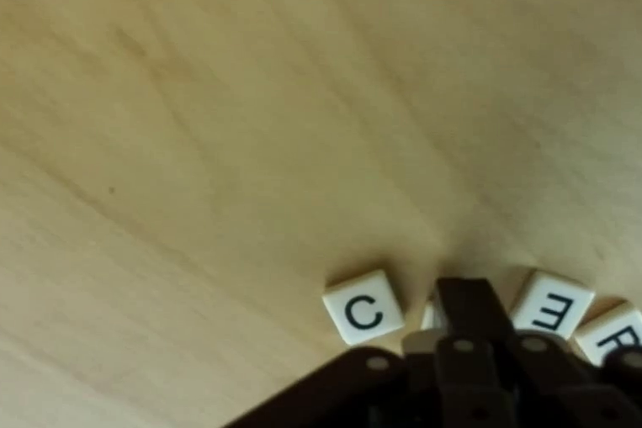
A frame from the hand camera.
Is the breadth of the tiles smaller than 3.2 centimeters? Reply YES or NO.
YES

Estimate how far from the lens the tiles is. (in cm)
17.2 centimeters

